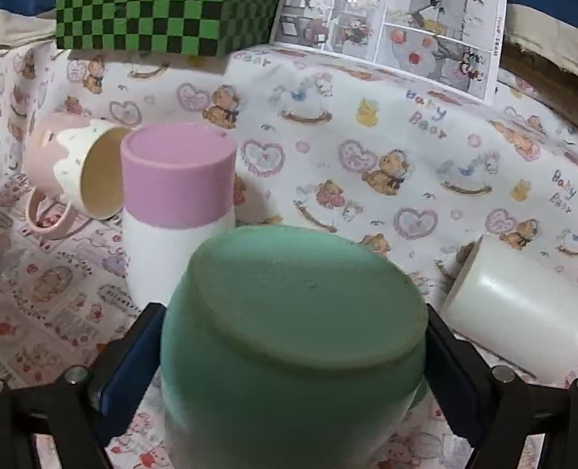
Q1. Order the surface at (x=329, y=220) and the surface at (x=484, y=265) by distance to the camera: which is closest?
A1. The surface at (x=484, y=265)

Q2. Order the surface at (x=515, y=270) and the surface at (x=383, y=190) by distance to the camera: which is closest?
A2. The surface at (x=515, y=270)

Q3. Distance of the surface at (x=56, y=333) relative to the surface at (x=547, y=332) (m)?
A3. 0.315 m

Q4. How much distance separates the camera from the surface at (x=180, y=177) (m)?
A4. 0.142 m

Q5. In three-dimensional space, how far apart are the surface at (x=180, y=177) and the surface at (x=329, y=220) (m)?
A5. 0.149 m

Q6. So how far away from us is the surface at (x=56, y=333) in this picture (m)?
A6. 0.161 m

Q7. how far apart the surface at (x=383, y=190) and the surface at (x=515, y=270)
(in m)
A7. 0.113 m

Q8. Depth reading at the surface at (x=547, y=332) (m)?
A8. 0.159 m

